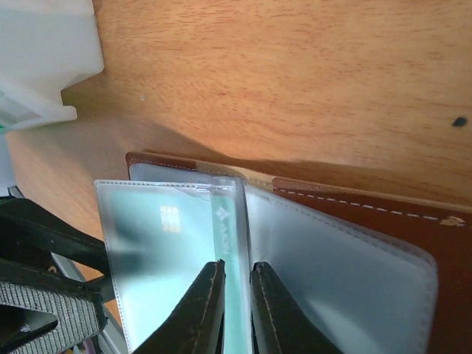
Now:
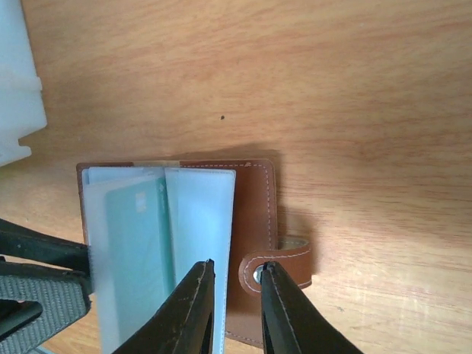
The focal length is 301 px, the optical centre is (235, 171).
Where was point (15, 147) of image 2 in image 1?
[56, 107]
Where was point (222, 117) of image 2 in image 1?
[460, 121]
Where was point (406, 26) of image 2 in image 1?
out of view
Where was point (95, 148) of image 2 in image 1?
[162, 119]
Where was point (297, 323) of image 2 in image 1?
on the gripper
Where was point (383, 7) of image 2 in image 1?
out of view
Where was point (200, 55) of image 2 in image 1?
out of view
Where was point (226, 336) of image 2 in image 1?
out of view
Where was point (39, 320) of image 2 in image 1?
moved
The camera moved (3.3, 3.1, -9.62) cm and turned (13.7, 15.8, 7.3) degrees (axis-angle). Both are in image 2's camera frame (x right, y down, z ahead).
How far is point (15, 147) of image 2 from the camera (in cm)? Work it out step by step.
Same point in image 1: (56, 107)
Lens distortion: small
Without the rotation = (56, 107) rotated by (-13.7, -15.8, -7.3) degrees = (-82, 208)
Shift in x = -82 - 15 = -97 px
Pixels from centre = -82 - 235 = -317 px
Depth = (focal length * move right - pixels from centre * move ahead) / shift = (301 * 3.3 - (-317) * (-9.62)) / (-97) = (993.3 - 3049.54) / (-97) = -2056.24 / (-97) = 21.2 cm
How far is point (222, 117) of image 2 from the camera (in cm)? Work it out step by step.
Same point in image 1: (460, 121)
Lens distortion: small
Without the rotation = (460, 121) rotated by (-13.7, -15.8, -7.3) degrees = (345, 177)
Shift in x = 345 - 222 = 123 px
Pixels from centre = 345 - 235 = 110 px
Depth = (focal length * move right - pixels from centre * move ahead) / shift = (301 * 3.3 - 110 * (-9.62)) / 123 = (993.3 - (-1058.2)) / 123 = 2051.5 / 123 = 16.7 cm
